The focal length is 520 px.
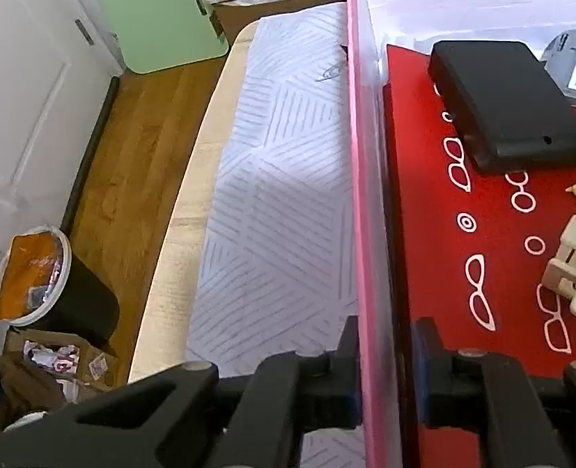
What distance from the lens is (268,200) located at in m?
0.285

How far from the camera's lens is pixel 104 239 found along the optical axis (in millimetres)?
1346

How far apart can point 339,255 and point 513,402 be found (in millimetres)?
182

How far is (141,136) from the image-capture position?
150.7 cm

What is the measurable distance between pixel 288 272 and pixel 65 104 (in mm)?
1416

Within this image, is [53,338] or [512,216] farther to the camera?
[53,338]

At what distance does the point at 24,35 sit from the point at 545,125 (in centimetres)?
144.3

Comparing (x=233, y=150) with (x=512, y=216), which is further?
(x=233, y=150)

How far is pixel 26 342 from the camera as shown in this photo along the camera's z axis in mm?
1059

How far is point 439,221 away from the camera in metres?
0.223

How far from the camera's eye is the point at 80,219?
1.417 metres

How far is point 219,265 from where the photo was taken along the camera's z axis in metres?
0.274

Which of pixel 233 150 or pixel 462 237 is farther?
pixel 233 150

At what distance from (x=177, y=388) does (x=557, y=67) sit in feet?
0.889

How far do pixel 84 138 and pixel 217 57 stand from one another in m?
0.487

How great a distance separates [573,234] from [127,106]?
5.316 feet

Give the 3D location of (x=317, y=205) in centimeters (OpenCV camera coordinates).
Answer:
(1.6, -1.5, 27.5)

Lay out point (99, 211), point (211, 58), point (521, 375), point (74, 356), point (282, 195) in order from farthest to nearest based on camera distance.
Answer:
point (211, 58), point (99, 211), point (74, 356), point (282, 195), point (521, 375)

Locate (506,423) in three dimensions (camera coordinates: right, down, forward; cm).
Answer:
(3.1, 2.9, 6.9)

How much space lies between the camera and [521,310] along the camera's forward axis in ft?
0.648

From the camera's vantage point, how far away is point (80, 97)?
1.503m

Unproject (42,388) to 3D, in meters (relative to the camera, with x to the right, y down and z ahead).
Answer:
(-0.524, 0.319, 0.971)

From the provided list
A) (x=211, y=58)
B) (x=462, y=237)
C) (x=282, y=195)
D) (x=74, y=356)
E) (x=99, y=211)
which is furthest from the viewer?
(x=211, y=58)
